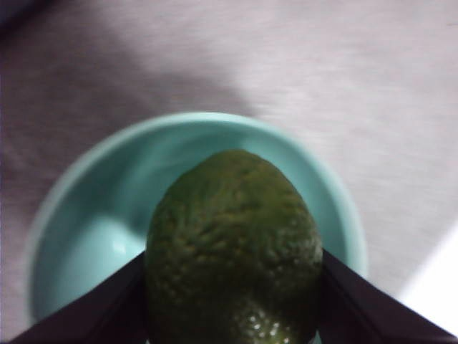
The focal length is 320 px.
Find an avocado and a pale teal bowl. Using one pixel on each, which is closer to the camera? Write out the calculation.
Avocado: at (234, 251), depth ≈ 7.7 cm
Pale teal bowl: at (91, 222), depth ≈ 13.5 cm
Compare the depths: 7.7 < 13.5
Closer: avocado
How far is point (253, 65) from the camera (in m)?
0.177
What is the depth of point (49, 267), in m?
0.121
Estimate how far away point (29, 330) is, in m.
0.071
